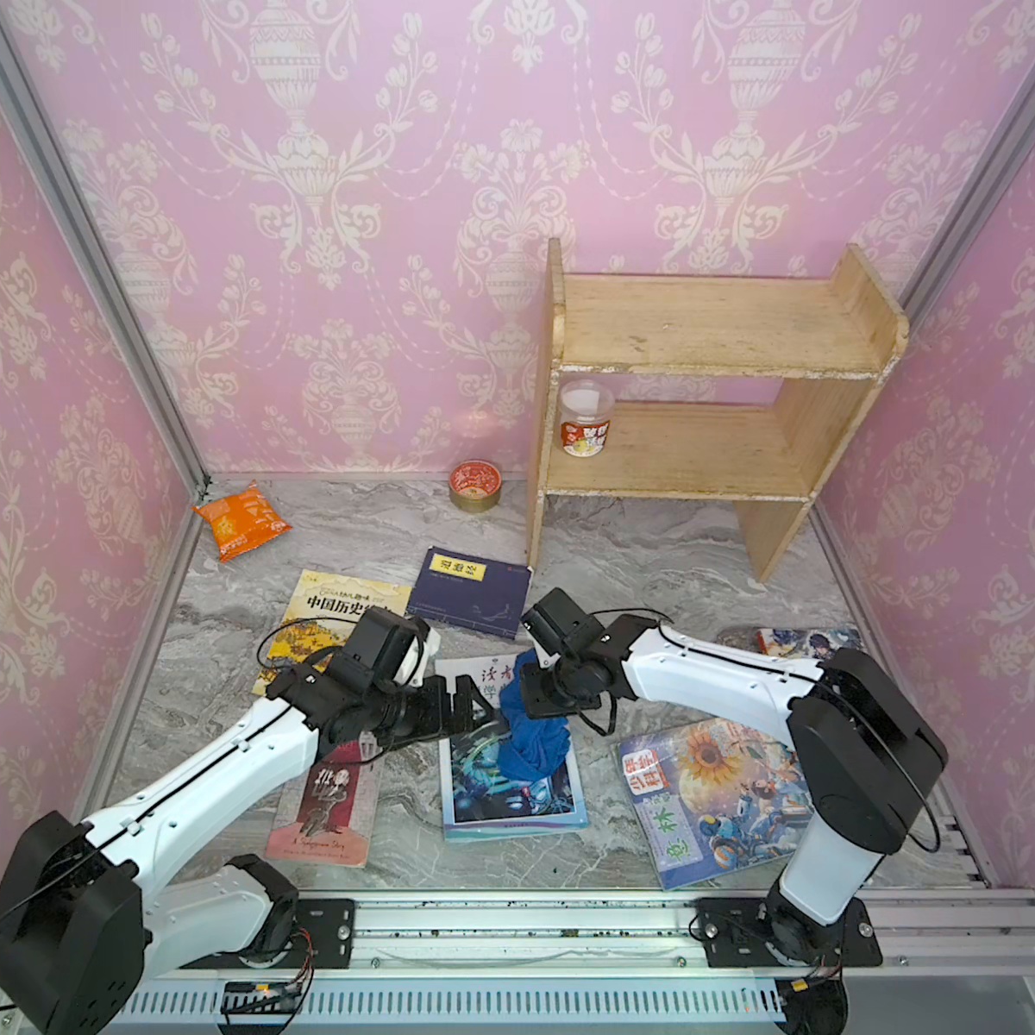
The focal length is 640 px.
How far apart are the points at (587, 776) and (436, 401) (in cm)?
66.5
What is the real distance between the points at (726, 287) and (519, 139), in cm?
33.6
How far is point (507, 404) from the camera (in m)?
1.15
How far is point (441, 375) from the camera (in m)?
1.10
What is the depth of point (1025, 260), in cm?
80.7
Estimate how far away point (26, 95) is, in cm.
77.0
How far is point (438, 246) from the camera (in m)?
0.93
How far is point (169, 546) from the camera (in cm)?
118.8
